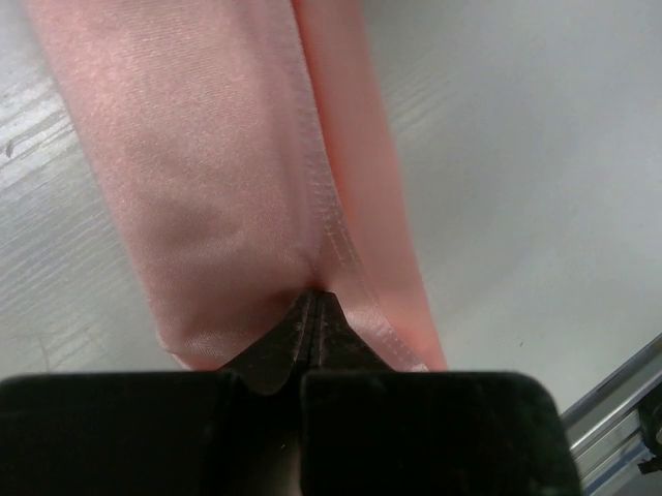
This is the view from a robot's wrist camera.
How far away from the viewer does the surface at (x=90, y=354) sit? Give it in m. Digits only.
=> 0.132
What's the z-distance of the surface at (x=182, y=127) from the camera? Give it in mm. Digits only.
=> 117
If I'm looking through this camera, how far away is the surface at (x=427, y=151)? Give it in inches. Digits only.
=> 5.9
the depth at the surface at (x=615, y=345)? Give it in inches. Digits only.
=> 9.7
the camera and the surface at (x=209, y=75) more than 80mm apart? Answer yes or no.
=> Yes.
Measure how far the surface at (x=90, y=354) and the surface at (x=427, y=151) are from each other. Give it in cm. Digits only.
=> 13.7
